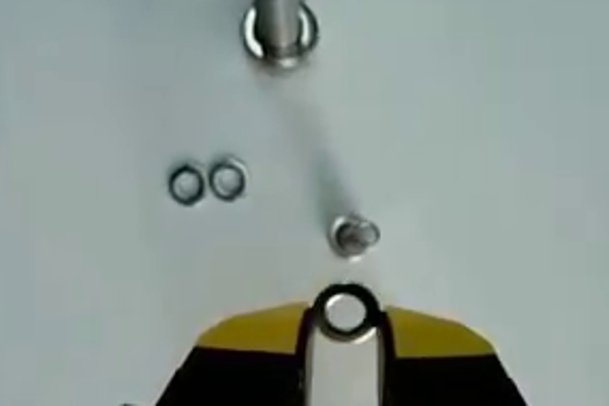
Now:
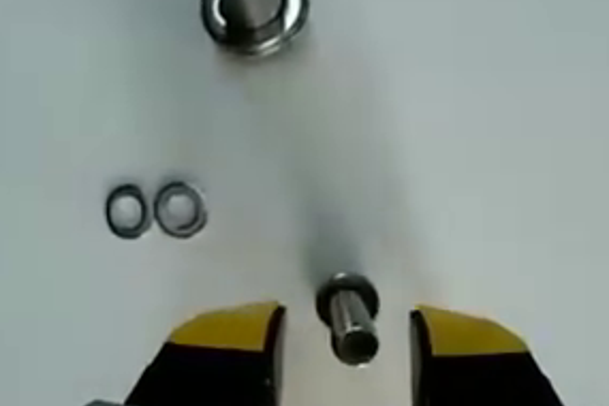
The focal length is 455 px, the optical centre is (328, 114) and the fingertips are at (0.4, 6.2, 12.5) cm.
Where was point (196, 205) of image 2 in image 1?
[241, 177]
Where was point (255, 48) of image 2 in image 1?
[279, 62]
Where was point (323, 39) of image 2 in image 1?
[331, 57]
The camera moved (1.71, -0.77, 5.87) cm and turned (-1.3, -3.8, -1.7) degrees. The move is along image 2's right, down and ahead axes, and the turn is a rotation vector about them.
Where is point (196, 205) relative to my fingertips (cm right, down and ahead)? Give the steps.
Match in image 1: (241, 177)
Lens distortion: small
With the camera's turn undone = (241, 177) rotated by (1.3, 3.8, 1.7) degrees = (270, 164)
Parallax in x = 270 - 196 = 74 px
Pixels from centre = 270 - 328 = -58 px
Depth = (focal length * move right - pixels from centre * move ahead) / parallax = (455 * 1.71 - (-58) * 5.87) / 74 = (778.05 - (-340.46)) / 74 = 1118.51 / 74 = 15.1 cm
Right of the camera ~ -4.6 cm
Down from the camera ~ 3.1 cm
From the fingertips = (right, down, depth) - fingertips = (-4.6, 3.1, 15.1) - (0.4, 6.2, 12.5) = (-5.0, -3.1, 2.6) cm
Between the fingers? no
